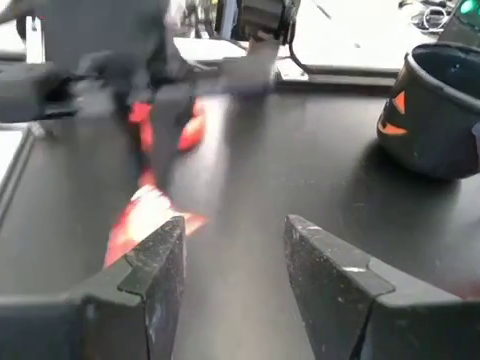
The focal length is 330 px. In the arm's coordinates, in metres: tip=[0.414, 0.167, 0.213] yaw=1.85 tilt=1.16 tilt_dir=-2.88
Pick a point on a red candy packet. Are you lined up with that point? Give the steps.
Red candy packet: at (148, 211)
Spot straight below the gripper: below the picture
Gap right in the picture ≈ -0.044 m
Gap up in the picture ≈ 0.073 m
Picture right, in the arm's axes = (cos(yaw), sin(yaw)) = (cos(1.85), sin(1.85)) = (-0.276, 0.961)
Picture up, in the arm's axes = (-sin(yaw), cos(yaw)) = (-0.961, -0.276)
Move = gap right × picture right + gap up × picture up = -0.044 × (-0.276, 0.961) + 0.073 × (-0.961, -0.276) = (-0.058, -0.062) m
Goal = tip + move = (0.414, 0.167) + (-0.058, -0.062) = (0.356, 0.105) m
Distance to move = √((-0.058)² + (-0.062)²) = 0.085 m
Lined up (within 0.02 m)? 0.085 ≥ 0.02, so no
